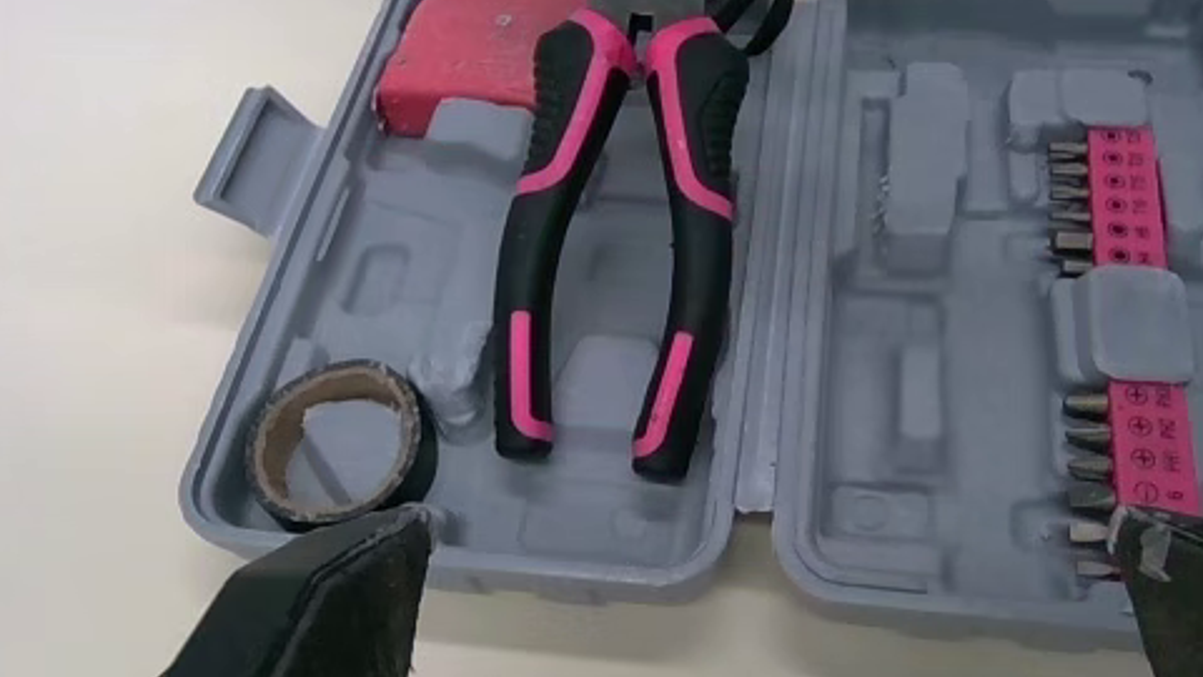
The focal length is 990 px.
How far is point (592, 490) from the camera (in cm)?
21.7
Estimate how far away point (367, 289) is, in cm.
24.8
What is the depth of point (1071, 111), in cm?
24.8
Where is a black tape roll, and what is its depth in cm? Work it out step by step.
Pixel: (344, 379)
Endpoints: (247, 468), (430, 417)
Apparent span = sqrt((430 - 247)**2 + (468 - 417)**2) = 190 px
Physical span ~ 4.2 cm
Depth = focal length * physical span / apparent span = 990 * 4.2 / 190 = 21.9 cm
